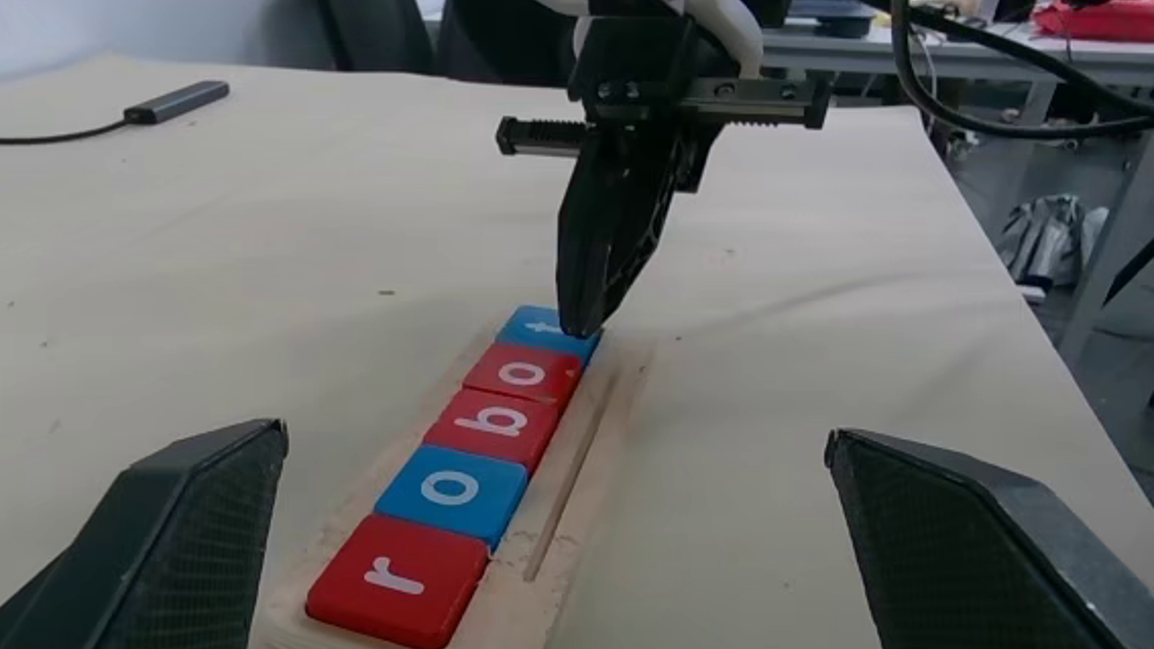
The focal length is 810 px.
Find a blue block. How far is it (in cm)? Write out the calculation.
Location: (446, 489)
Edges: (398, 474), (515, 508)
Size in the image = sqrt((515 - 398)^2 + (508 - 474)^2) = 122 px
True size ≈ 3.5 cm
Distance = focal length * true size / size in the image = 810 * 3.5 / 122 = 23.2 cm
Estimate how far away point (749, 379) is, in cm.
30.1
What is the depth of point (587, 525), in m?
0.219
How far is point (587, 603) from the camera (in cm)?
20.5
